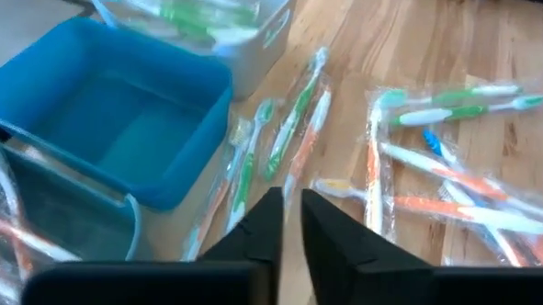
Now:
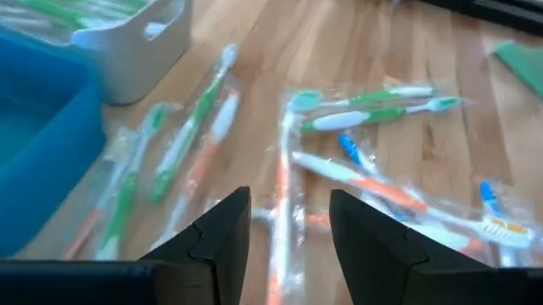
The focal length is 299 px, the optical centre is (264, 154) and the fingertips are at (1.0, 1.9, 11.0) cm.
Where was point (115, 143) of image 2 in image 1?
[236, 131]
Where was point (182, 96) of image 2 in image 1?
[283, 92]
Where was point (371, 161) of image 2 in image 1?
[452, 153]
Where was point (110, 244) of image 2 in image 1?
[240, 208]
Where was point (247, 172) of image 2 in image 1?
[340, 158]
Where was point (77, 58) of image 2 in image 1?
[222, 66]
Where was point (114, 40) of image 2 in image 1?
[244, 50]
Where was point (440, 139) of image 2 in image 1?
[523, 136]
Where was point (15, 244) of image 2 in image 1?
[176, 201]
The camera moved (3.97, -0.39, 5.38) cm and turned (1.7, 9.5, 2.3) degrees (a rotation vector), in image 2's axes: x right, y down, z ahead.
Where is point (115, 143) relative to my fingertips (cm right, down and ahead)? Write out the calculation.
Match in image 1: (236, 131)
Lens distortion: small
Corrected for the turn = (236, 131) rotated by (-1.7, -9.5, -2.3) degrees = (184, 142)
Disparity in x = 184 - 115 = 69 px
Pixels from centre = 184 - 264 = -80 px
Depth = (focal length · move right - pixels from centre · move ahead) / disparity = (299 · 3.97 - (-80) · 5.38) / 69 = (1187.03 - (-430.4)) / 69 = 1617.43 / 69 = 23.4 cm
Right of the camera = (x - centre x) · depth / focal length = (115 - 264) · 23.4 / 299 = -11.7 cm
Down from the camera = (y - centre y) · depth / focal length = (143 - 154) · 23.4 / 299 = -0.9 cm
From the fingertips = (right, down, depth) - fingertips = (-11.7, -0.9, 23.4) - (1.0, 1.9, 11.0) = (-12.7, -2.8, 12.4) cm
Between the fingers? no
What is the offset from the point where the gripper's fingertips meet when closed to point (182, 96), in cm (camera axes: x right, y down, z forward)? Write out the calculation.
Match in image 1: (283, 92)
Lens distortion: small
Corrected for the turn = (283, 92) rotated by (-1.7, -9.5, -2.3) degrees = (231, 101)
Disparity in x = 231 - 182 = 49 px
Pixels from centre = 231 - 264 = -33 px
Depth = (focal length · move right - pixels from centre · move ahead) / disparity = (299 · 3.97 - (-33) · 5.38) / 49 = (1187.03 - (-177.54)) / 49 = 1364.57 / 49 = 27.8 cm
Right of the camera = (x - centre x) · depth / focal length = (182 - 264) · 27.8 / 299 = -7.6 cm
Down from the camera = (y - centre y) · depth / focal length = (96 - 154) · 27.8 / 299 = -5.4 cm
From the fingertips = (right, down, depth) - fingertips = (-7.6, -5.4, 27.8) - (1.0, 1.9, 11.0) = (-8.6, -7.3, 16.8) cm
Between the fingers? no
